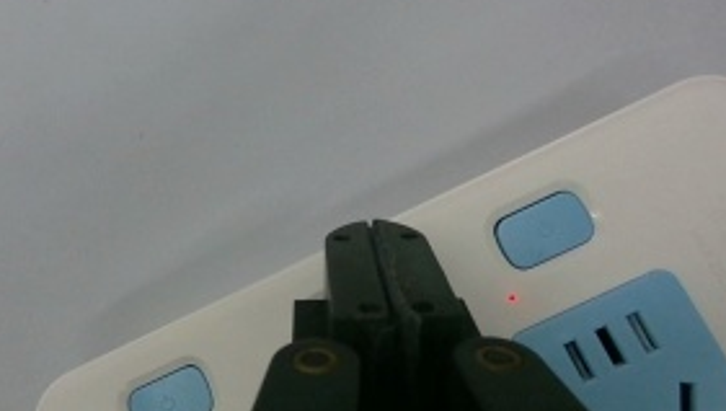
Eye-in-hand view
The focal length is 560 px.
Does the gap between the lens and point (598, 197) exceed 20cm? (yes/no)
No

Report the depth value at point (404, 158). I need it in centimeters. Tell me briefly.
I'd estimate 15.3cm.

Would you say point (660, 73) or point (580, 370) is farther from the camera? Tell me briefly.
Point (660, 73) is more distant.

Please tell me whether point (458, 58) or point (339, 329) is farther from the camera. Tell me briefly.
Point (458, 58) is further.

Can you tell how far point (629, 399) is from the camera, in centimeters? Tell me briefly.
About 10.4cm.

